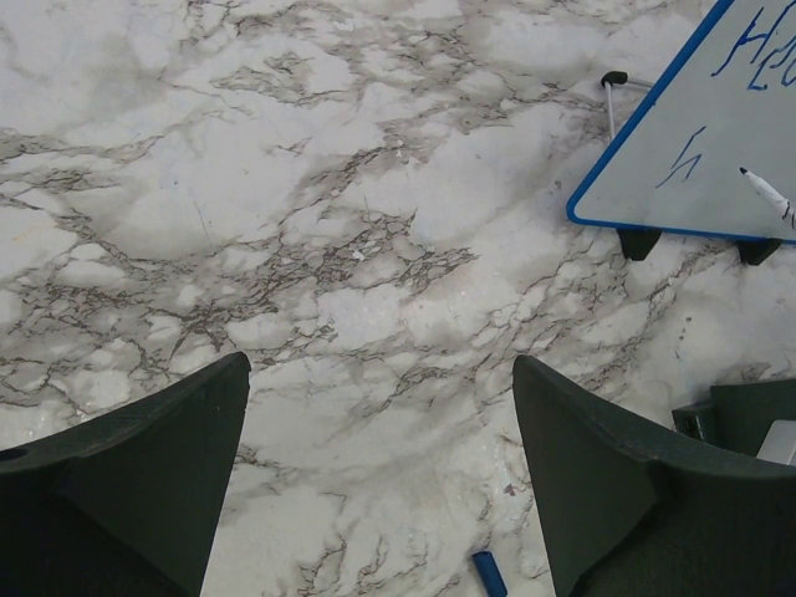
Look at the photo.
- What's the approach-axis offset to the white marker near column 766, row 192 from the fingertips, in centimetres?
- I'd say 22.7 centimetres.
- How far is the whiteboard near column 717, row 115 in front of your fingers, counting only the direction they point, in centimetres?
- About 20.8 centimetres.
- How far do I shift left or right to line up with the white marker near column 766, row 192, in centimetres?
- Roughly 29.2 centimetres right for the white marker near column 766, row 192.
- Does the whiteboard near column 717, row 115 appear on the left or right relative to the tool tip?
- Right, that's it.
